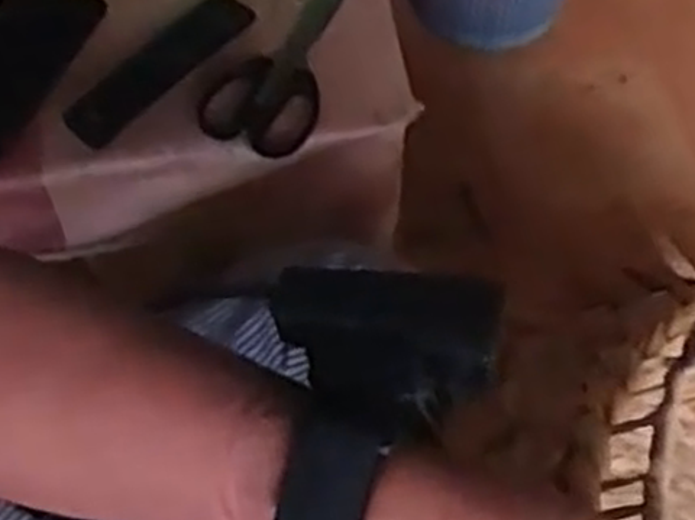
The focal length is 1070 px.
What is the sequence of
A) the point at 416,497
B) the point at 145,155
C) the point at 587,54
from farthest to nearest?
the point at 587,54
the point at 145,155
the point at 416,497

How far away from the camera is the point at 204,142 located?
26.91 inches

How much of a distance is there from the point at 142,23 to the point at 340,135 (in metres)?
0.163

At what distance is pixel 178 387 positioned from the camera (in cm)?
31.7

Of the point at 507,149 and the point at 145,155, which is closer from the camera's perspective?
the point at 145,155

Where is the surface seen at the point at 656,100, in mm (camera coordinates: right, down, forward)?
(352, -182, 1234)

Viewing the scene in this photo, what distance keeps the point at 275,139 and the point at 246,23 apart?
0.324 ft

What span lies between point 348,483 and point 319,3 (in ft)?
1.660

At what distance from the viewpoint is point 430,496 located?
0.974ft

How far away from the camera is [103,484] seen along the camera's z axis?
33.1cm

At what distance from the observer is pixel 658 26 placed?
4.066 ft

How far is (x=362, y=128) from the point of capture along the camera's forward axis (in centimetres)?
68.8

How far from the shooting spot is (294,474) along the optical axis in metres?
0.304

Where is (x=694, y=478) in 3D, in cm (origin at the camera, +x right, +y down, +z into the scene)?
(25.0, 15.7, 79.5)

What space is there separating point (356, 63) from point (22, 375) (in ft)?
1.445

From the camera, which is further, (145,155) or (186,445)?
(145,155)

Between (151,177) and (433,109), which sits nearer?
(151,177)

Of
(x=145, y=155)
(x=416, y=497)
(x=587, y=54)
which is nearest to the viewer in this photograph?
(x=416, y=497)

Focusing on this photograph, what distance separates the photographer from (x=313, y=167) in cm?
69.9

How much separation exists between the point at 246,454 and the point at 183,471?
0.070 ft

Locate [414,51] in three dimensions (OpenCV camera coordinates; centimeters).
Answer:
(8.1, -25.2, 129.0)

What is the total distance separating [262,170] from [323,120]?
0.050 m

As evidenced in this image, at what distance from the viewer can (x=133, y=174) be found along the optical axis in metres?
0.680
